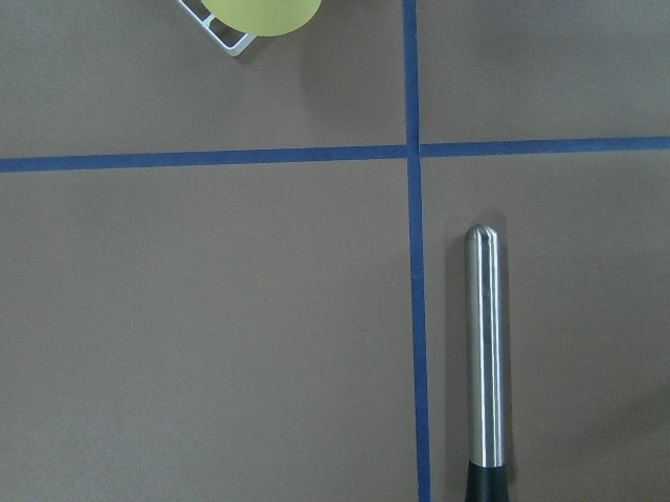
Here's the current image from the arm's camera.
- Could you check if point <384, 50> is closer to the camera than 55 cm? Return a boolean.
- true
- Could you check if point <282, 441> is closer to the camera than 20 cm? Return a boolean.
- false
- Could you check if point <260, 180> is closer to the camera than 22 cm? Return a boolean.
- false
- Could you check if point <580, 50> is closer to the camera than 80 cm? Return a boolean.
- true
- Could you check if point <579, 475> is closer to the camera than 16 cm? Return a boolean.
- false
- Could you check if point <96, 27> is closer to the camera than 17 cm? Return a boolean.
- false
